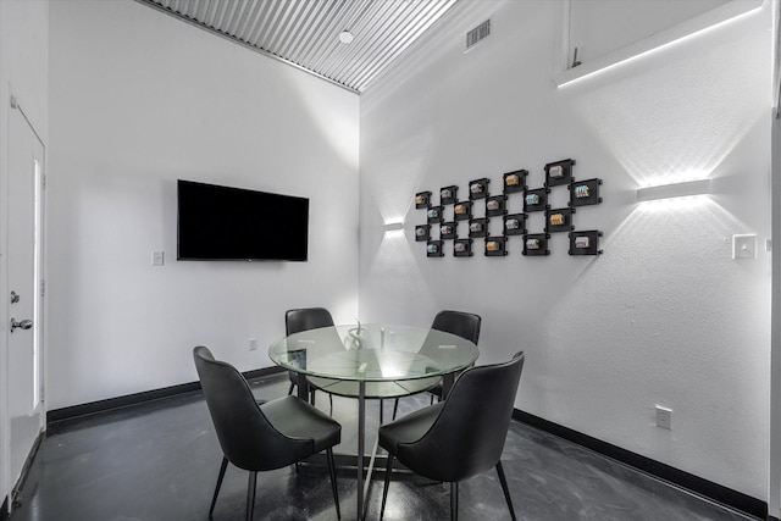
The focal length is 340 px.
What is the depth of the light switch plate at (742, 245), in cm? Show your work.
Edges: (744, 234), (744, 259)
Physical size ≈ 13.8 cm
Size in pixels = 259 - 234 = 25 px
Distance from the camera = focal length · physical size / size in pixels = 340 · 13.8 / 25 = 187.7 cm
